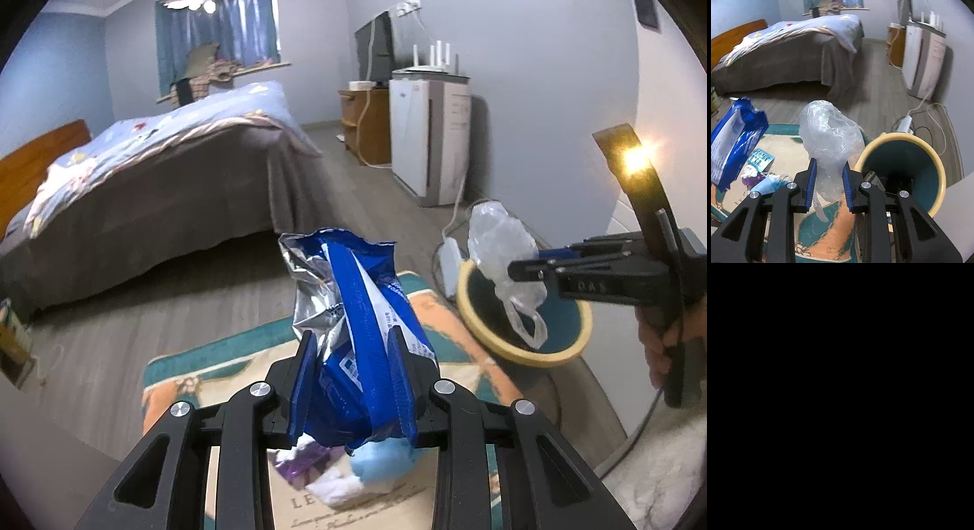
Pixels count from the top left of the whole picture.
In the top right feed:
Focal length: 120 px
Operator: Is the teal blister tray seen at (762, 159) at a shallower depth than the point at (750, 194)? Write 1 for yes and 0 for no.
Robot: 0
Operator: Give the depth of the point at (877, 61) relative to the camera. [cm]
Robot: 136.1 cm.
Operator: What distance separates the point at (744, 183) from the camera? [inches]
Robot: 9.7 in.
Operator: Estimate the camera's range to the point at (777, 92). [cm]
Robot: 97.8 cm.
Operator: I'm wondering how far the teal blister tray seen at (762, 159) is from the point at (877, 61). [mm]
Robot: 1593 mm.
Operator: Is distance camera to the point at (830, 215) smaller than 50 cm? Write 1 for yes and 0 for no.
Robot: 1
